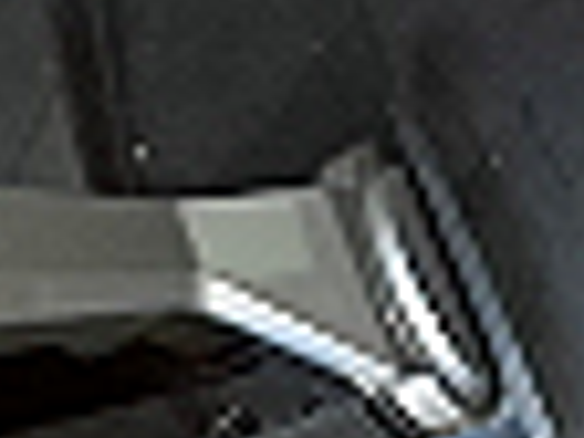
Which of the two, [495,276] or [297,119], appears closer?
[495,276]

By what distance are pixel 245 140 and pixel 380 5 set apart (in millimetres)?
111

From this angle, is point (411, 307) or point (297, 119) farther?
point (297, 119)

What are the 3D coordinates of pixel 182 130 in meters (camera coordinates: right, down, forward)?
(-0.061, -0.051, 0.538)

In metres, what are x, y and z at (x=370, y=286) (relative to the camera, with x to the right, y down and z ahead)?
(0.029, 0.025, 0.332)

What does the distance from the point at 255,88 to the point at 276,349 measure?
24.8 cm

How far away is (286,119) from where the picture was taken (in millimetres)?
502

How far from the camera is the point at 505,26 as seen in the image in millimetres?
419

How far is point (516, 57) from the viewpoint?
0.414 metres

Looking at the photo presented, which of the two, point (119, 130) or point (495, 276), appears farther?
point (119, 130)

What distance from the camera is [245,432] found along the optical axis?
278 millimetres

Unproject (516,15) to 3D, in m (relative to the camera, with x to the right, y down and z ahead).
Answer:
(0.105, -0.095, 0.418)

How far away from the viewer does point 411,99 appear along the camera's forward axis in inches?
15.68

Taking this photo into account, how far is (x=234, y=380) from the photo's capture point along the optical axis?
0.282 meters

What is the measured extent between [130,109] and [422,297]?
0.283 metres

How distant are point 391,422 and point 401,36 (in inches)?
7.68

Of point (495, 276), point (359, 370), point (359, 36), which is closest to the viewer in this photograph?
point (359, 370)

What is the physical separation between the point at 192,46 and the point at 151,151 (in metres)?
0.066

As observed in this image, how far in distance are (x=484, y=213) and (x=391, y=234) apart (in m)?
0.084

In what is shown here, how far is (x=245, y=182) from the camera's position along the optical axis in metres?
0.505

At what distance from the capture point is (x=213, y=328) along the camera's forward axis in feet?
0.958

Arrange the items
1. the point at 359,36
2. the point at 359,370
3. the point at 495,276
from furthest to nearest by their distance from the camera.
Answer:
1. the point at 359,36
2. the point at 495,276
3. the point at 359,370

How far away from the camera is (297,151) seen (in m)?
0.492
